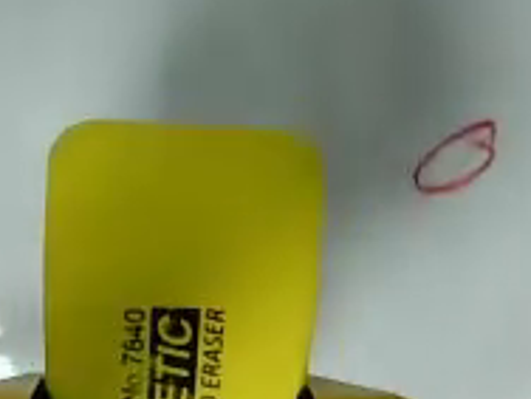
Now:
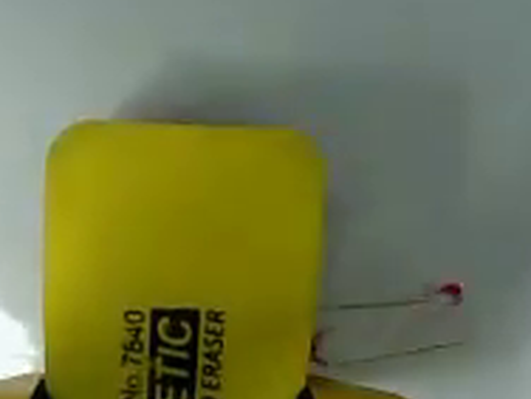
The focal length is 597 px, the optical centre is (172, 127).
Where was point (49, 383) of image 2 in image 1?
on the gripper
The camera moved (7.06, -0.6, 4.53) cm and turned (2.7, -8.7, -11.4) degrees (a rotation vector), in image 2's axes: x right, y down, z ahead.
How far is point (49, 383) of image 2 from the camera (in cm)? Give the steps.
In image 1: it moves with the camera, so can't triangulate
Depth by eye: about 8.9 cm
